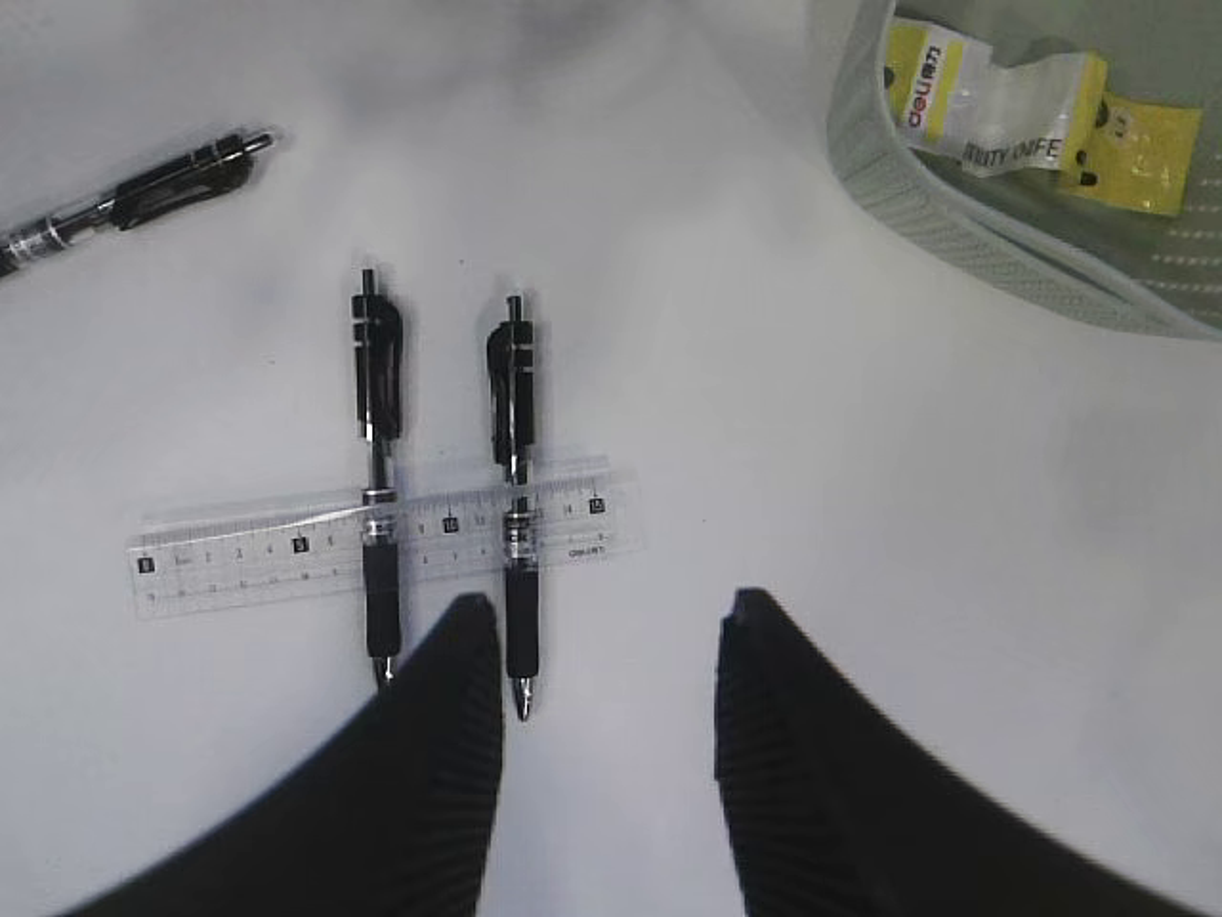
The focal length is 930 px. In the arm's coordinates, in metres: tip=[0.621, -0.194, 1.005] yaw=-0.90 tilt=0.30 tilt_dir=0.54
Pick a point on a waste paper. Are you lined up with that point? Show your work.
Waste paper: pixel (1012, 119)
Where the gripper would land: (569, 415)
Error right in the image ~ 0.152 m
Error up in the image ~ 0.101 m
Image right, in the arm's axes = (cos(yaw), sin(yaw)) = (cos(-0.90), sin(-0.90)) = (0.622, -0.783)
Image up, in the arm's axes = (-sin(yaw), cos(yaw)) = (0.783, 0.622)
Move = error right * image right + error up * image up = 0.152 * (0.622, -0.783) + 0.101 * (0.783, 0.622) = (0.174, -0.056) m
Goal = tip + move = (0.621, -0.194) + (0.174, -0.056) = (0.795, -0.250) m
Distance to move = sqrt(0.174**2 + (-0.056)**2) = 0.183 m
Lined up (within 0.02 m)? 0.183 >= 0.02, so no
